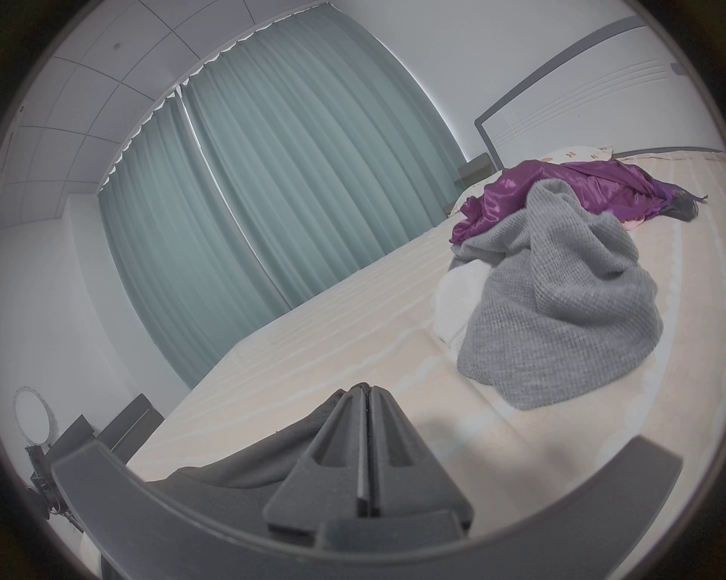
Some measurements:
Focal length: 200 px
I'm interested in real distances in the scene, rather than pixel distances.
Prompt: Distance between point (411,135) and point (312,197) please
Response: Around 82.4 centimeters.

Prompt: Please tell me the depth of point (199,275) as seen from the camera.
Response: Close to 129.8 centimeters.

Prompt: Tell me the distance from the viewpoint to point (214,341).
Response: Somewhere near 145.0 centimeters.

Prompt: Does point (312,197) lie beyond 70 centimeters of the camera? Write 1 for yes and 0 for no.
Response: 1

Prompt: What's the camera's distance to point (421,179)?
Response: Estimated at 122.0 centimeters.

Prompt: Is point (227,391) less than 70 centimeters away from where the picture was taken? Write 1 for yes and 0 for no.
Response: 1

